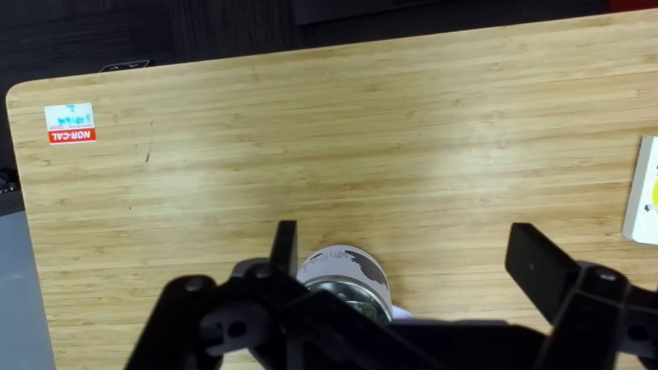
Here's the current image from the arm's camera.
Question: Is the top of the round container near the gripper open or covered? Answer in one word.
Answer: Open

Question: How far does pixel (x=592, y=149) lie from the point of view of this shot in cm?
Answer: 32.7 cm.

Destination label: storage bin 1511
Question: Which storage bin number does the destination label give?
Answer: The label gives storage bin 1511.

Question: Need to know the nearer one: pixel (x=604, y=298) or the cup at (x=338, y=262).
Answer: Pixel (x=604, y=298).

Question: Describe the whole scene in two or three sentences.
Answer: A light wooden tabletop with a striped grain fills most of the view, with a small sticker near its upper left corner. A round container with a shiny metallic inside sits near the bottom, close to the black gripper, and a pale object with a yellow patch is partly visible at the right edge. The area beyond the table is dark.

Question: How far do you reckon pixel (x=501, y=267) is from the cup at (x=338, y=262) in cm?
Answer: 15.5 cm.

